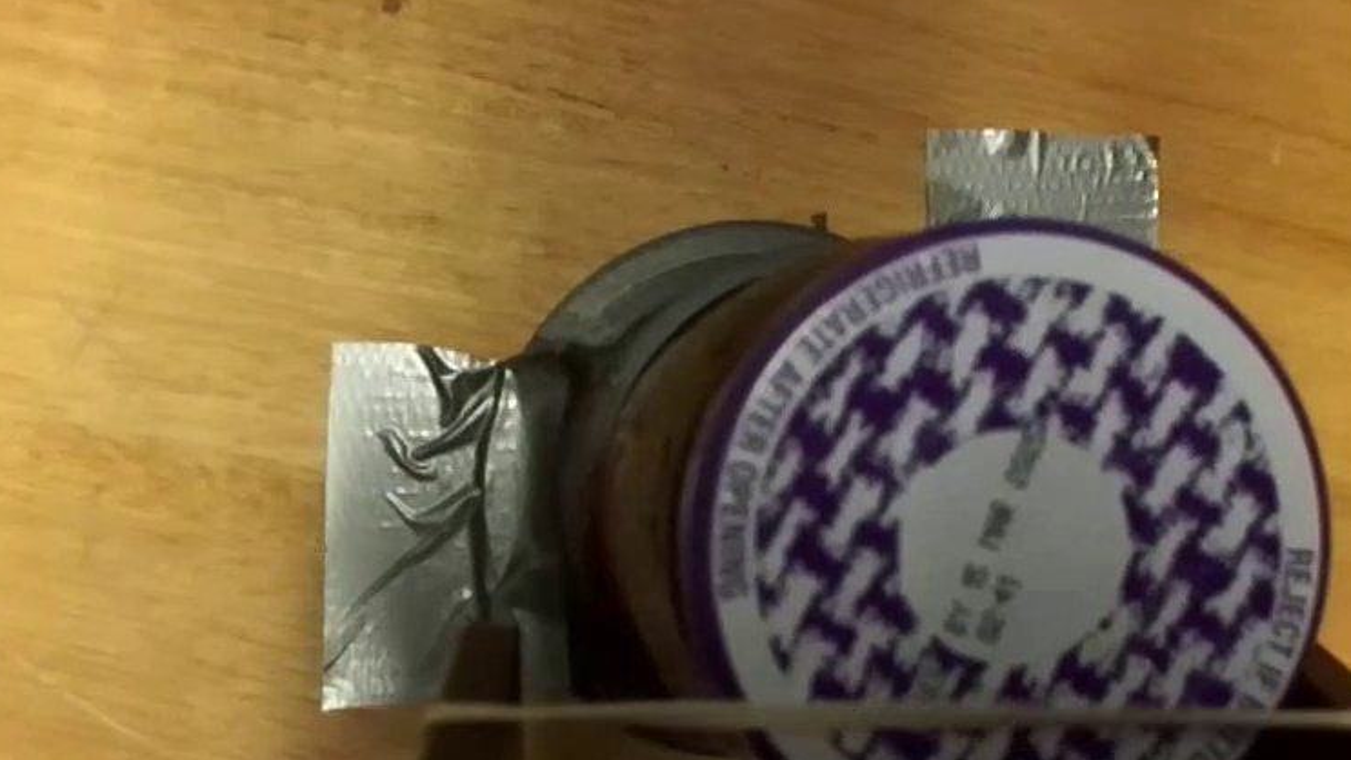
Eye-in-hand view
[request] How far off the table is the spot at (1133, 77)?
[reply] 0.0 inches.
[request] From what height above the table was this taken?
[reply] 10.2 inches.
